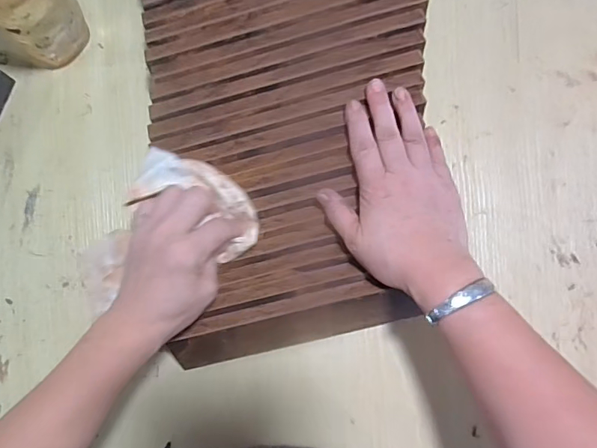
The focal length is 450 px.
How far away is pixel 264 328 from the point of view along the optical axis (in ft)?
1.315

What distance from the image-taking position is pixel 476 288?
1.119 ft

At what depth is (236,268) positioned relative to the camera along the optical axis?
392mm

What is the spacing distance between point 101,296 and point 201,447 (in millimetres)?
194

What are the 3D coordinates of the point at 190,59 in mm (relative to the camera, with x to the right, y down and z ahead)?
(-98, -142, 405)

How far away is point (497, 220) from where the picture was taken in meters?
0.464

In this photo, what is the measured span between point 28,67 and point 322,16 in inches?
12.07

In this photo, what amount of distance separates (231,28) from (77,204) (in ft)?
0.749

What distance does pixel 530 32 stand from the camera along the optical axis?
491mm

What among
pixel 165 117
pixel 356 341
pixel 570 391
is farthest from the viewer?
pixel 356 341

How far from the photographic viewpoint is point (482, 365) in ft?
1.026

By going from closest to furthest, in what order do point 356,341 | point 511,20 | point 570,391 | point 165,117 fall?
1. point 570,391
2. point 165,117
3. point 356,341
4. point 511,20

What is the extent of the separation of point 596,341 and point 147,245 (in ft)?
1.393

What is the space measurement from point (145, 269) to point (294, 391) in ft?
0.685

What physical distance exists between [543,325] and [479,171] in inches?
6.27

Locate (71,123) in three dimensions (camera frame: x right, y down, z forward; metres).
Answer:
(-0.235, -0.103, 0.449)

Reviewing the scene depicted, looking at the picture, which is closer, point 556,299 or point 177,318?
point 177,318

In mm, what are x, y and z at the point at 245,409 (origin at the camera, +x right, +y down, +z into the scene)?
(-56, 192, 435)

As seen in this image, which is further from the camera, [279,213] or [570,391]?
[279,213]

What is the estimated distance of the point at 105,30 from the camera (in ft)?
1.547

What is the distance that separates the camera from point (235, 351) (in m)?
0.419

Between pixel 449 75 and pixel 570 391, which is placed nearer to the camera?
pixel 570 391

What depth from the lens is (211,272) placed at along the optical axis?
353mm
